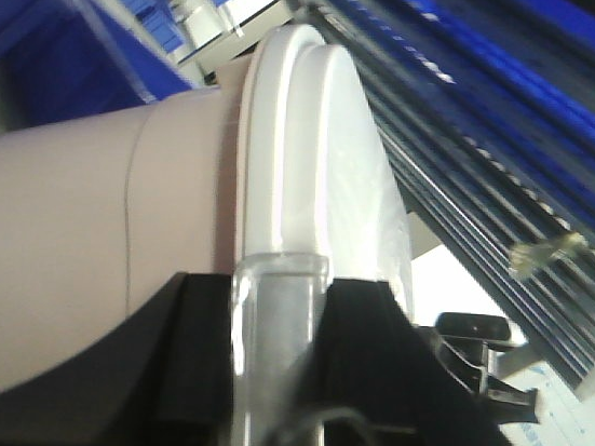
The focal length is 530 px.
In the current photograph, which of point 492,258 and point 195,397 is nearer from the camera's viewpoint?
point 195,397

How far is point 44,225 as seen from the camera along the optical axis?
17.3 cm

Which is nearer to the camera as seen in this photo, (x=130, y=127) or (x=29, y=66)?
(x=130, y=127)

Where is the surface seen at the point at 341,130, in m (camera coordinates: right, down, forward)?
(0.014, -0.029, 0.167)

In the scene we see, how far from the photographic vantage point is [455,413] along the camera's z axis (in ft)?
0.25

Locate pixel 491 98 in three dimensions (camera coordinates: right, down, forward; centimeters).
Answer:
(26.6, -17.1, 74.0)

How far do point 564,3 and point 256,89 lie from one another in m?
0.48

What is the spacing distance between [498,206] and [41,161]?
104.5 cm

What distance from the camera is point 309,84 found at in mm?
147

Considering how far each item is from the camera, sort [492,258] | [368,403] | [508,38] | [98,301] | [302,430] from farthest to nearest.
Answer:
1. [492,258]
2. [508,38]
3. [98,301]
4. [302,430]
5. [368,403]

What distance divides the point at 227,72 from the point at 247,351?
0.10 meters

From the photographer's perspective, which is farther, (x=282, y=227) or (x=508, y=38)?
(x=508, y=38)

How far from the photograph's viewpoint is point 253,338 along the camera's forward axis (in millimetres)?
103

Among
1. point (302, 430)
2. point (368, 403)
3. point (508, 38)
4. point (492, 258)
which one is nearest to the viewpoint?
point (368, 403)

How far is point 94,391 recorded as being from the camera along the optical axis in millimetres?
70

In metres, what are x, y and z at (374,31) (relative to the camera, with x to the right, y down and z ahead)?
(0.148, -0.371, 1.027)

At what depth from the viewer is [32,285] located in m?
0.17

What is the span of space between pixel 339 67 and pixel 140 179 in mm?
70

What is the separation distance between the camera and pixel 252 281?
0.363 ft

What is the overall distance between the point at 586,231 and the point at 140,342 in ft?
2.67

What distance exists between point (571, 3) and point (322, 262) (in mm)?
508

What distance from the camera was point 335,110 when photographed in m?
0.16

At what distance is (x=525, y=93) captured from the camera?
27.61 inches
